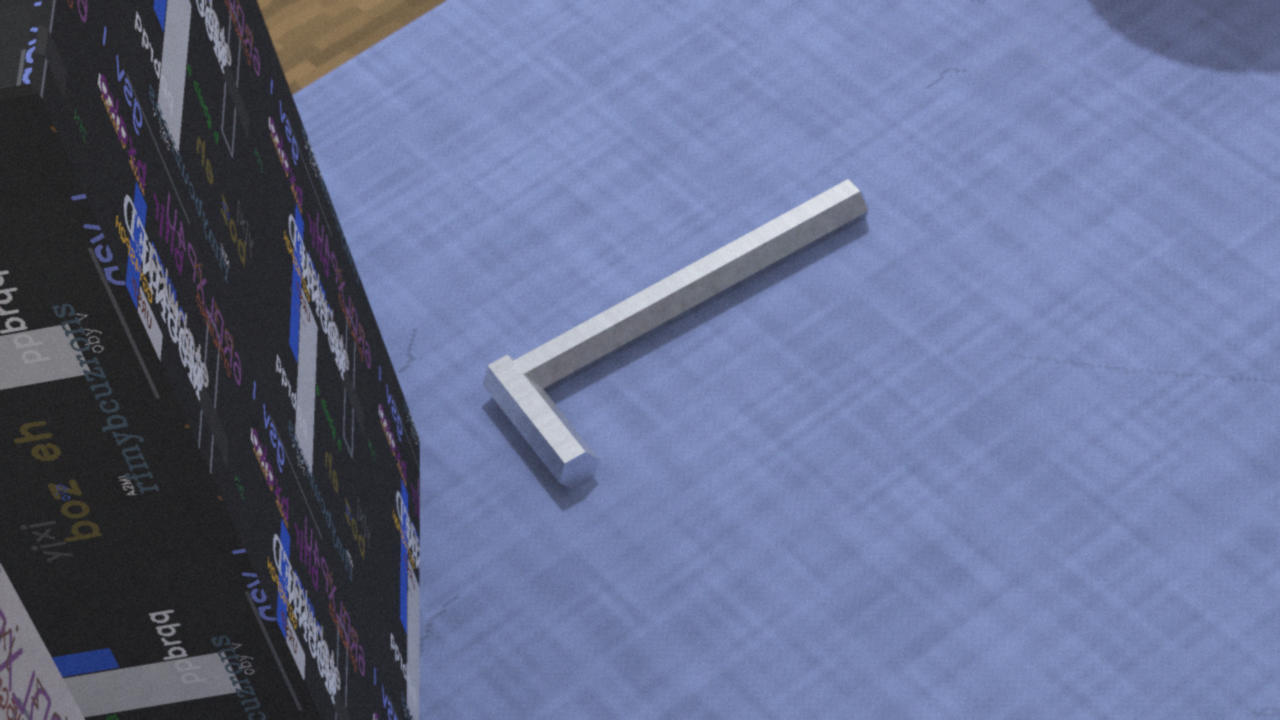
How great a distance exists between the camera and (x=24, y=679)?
0.254 meters

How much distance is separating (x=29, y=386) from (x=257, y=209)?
0.064m

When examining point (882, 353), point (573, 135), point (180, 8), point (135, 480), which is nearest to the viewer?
point (135, 480)

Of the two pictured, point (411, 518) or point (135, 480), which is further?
point (411, 518)

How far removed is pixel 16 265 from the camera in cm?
31.7

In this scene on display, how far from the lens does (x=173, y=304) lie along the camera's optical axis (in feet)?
1.106

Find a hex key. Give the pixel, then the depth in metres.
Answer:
(648, 318), 0.473 metres

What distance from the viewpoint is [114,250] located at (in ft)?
1.041

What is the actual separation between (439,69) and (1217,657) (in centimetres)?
18.8

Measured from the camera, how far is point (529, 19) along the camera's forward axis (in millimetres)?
537

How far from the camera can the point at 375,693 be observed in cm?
40.6

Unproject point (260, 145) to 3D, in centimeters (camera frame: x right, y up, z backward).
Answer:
(-4.9, 2.8, -39.4)

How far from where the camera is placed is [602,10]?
0.534 m

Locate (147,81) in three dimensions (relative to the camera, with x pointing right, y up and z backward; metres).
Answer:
(-0.055, 0.031, -0.343)

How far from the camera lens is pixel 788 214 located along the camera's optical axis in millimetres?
480

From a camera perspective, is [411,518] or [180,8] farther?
[411,518]

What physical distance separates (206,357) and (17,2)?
5.4 cm

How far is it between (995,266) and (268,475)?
0.147m
